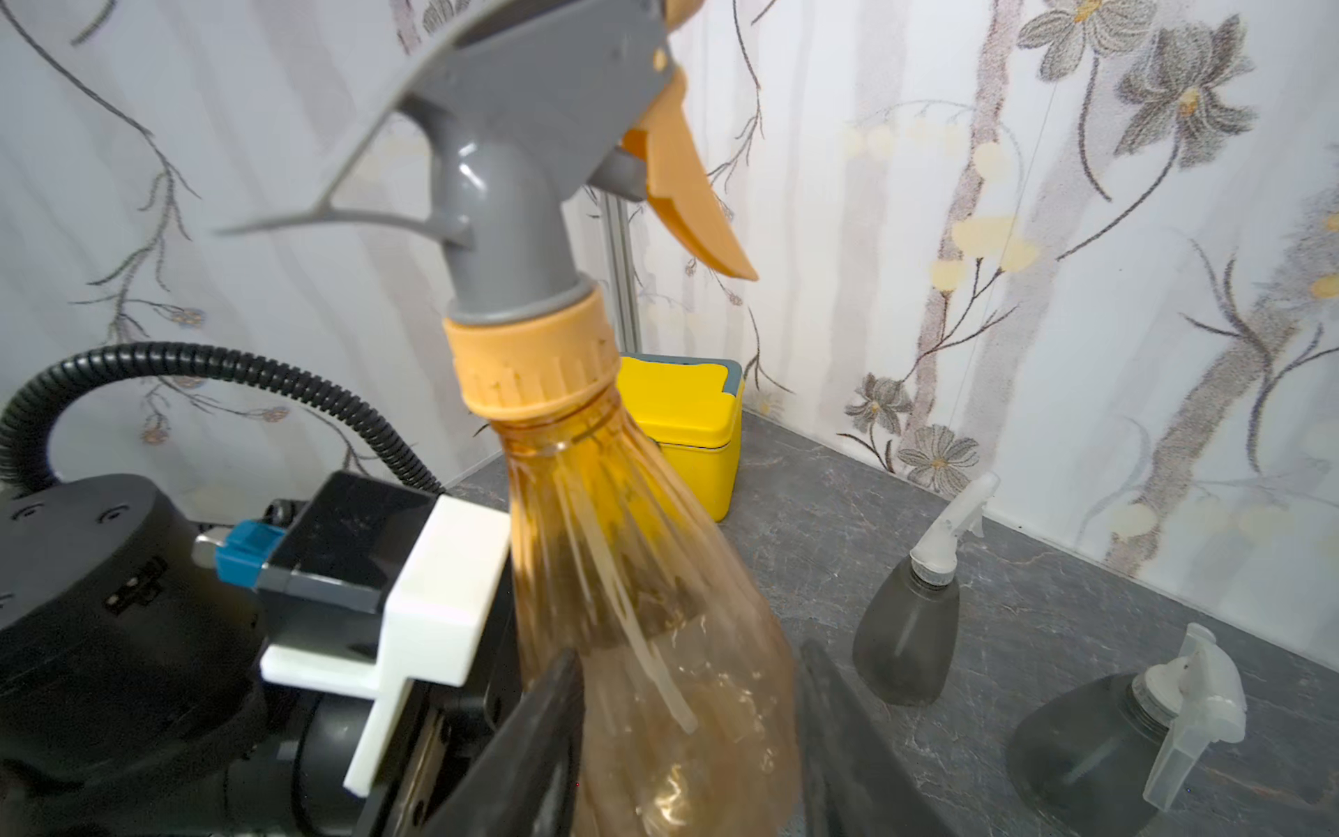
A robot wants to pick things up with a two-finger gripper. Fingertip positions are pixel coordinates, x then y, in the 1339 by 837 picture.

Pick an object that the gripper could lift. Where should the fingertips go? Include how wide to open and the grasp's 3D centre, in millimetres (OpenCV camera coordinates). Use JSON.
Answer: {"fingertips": [[920, 519], [977, 564]], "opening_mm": 50, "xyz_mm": [214, 100, 378]}

